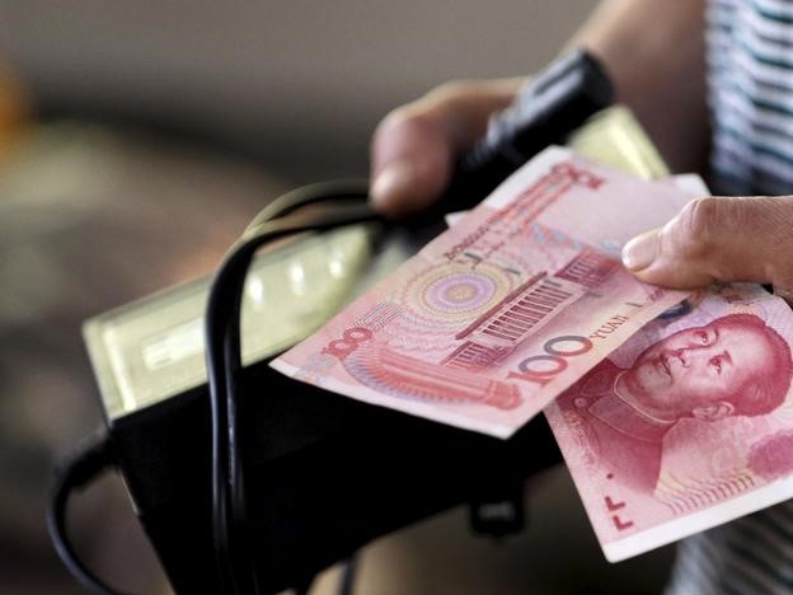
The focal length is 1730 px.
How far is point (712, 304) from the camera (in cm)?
49.3
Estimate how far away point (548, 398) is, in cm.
46.4
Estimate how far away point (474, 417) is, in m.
0.461
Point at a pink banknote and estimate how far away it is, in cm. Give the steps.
Position in the image: (501, 300)
Edges: (337, 392), (699, 190)
Apparent span = √((699 − 337)² + (392 − 190)²) = 415 px
Physical span ≈ 12.0 cm
Depth = focal length × physical span ÷ apparent span = 1730 × 12.0 ÷ 415 = 50.0 cm
